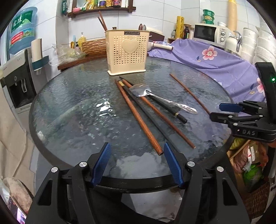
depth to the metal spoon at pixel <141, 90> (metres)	0.224
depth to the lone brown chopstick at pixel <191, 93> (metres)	0.253
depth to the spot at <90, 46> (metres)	0.667
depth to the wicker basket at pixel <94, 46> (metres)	0.667
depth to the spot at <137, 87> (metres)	0.233
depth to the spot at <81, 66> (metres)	0.466
